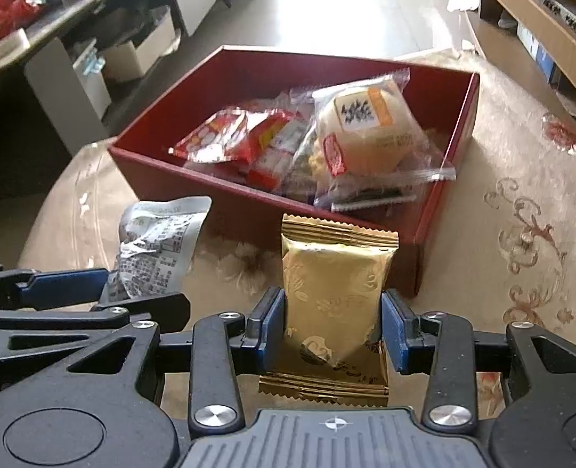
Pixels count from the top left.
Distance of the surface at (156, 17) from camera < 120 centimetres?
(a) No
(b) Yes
b
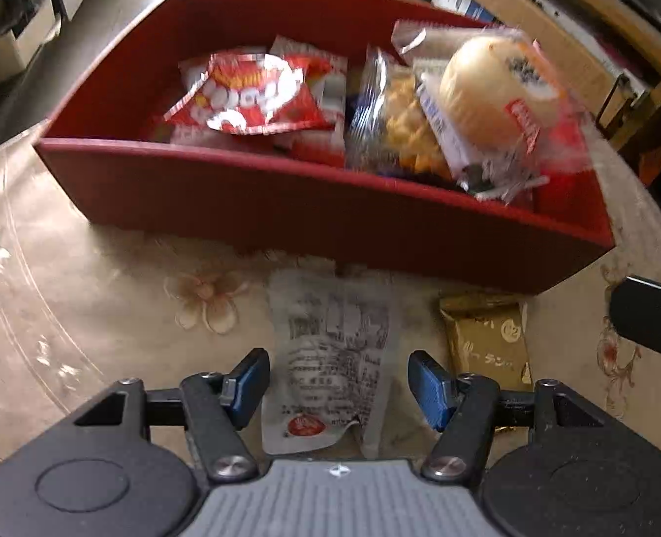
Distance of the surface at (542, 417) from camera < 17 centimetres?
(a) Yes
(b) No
a
